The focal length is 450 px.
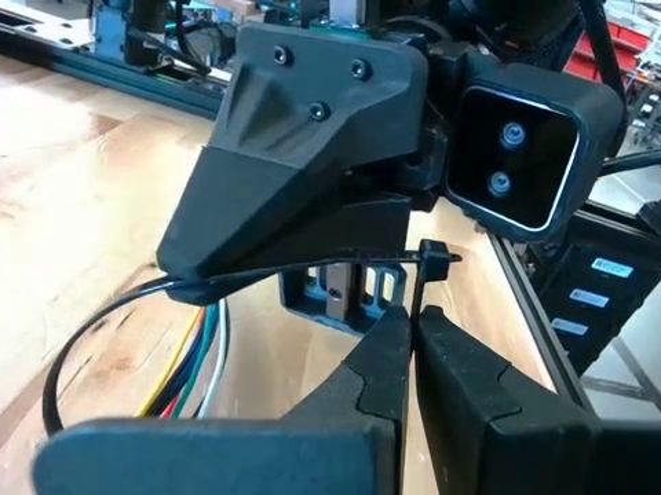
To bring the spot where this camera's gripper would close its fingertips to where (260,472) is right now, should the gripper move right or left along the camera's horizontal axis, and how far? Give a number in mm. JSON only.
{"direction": "left", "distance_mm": 24}

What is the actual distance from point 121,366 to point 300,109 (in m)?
0.128

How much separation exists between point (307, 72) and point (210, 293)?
0.215ft

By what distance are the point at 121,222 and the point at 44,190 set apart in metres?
0.049

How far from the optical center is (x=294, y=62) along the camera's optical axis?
122 mm

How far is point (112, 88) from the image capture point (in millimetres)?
425

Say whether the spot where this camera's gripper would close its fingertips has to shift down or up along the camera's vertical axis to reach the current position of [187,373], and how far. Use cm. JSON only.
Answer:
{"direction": "down", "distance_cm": 3.1}

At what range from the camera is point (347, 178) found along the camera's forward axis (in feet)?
0.469

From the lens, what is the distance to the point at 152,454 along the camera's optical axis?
3.7cm

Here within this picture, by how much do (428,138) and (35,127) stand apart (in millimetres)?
309

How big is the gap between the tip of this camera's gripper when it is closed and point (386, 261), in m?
0.048

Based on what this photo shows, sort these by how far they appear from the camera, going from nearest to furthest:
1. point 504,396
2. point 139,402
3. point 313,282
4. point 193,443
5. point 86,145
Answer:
1. point 193,443
2. point 504,396
3. point 139,402
4. point 313,282
5. point 86,145

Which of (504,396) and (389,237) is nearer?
(504,396)

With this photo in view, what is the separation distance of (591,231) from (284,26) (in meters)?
0.423

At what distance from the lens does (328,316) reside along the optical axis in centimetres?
19.8

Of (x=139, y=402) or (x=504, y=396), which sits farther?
(x=139, y=402)

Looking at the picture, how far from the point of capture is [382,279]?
0.617ft

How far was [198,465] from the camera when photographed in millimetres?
37

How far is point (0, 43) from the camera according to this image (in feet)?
1.352

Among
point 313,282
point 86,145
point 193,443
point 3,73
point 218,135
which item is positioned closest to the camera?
point 193,443

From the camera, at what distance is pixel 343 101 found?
0.121 meters

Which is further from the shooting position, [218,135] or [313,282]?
[313,282]

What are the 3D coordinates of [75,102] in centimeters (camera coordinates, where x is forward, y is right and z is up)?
(38.0, -20.8, 11.9)

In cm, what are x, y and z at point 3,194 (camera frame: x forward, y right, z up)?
(25.4, -17.6, 2.9)

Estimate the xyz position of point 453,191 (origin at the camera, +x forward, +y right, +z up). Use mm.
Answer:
(159, 45, 20)

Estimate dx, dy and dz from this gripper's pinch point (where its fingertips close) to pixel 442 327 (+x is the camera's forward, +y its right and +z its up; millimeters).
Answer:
(-19, 4, 3)

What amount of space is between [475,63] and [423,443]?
0.498 ft
